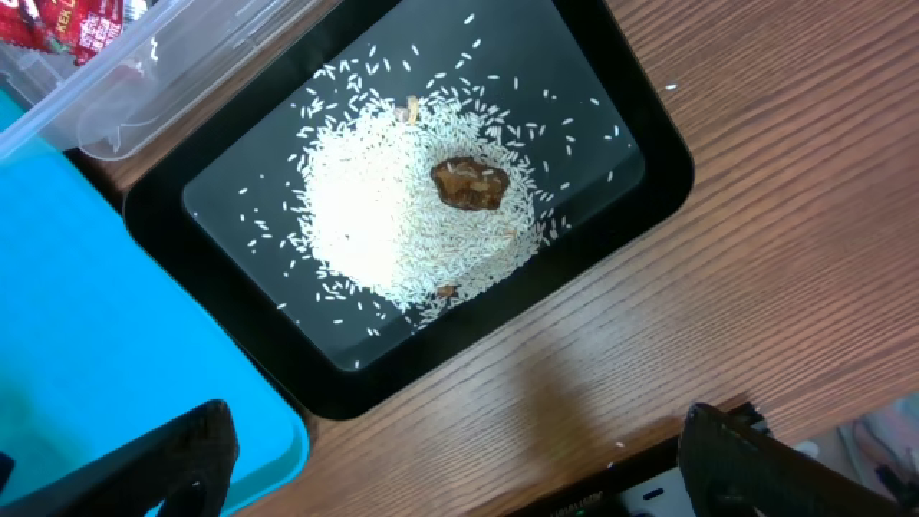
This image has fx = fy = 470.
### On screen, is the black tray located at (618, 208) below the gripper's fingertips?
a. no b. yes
a. no

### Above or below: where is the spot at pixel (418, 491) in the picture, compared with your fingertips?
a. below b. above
a. below

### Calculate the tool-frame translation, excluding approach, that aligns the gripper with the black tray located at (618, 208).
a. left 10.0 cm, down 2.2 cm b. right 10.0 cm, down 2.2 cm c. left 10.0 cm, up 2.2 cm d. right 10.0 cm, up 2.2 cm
b. right 10.0 cm, down 2.2 cm

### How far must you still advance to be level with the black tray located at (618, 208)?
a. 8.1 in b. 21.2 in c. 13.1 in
a. 8.1 in

